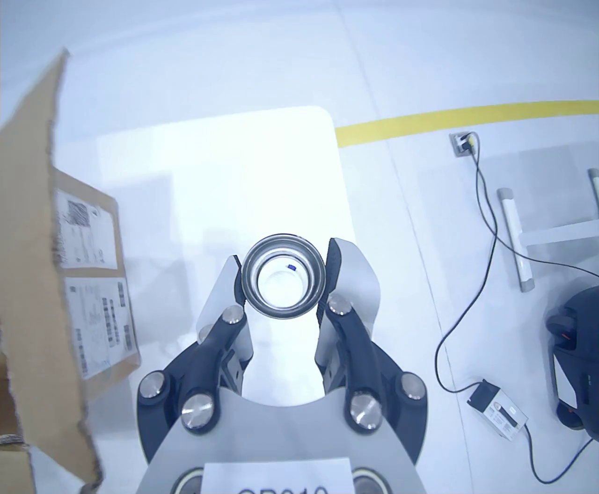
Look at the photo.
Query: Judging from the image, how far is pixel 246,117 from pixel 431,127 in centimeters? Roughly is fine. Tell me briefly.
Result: Approximately 110cm.
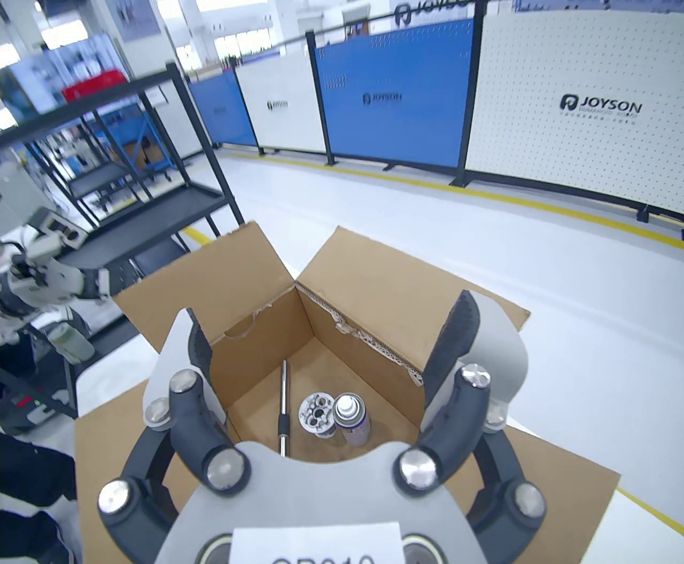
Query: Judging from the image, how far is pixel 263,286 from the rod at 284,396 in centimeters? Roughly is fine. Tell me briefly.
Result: Approximately 19cm.
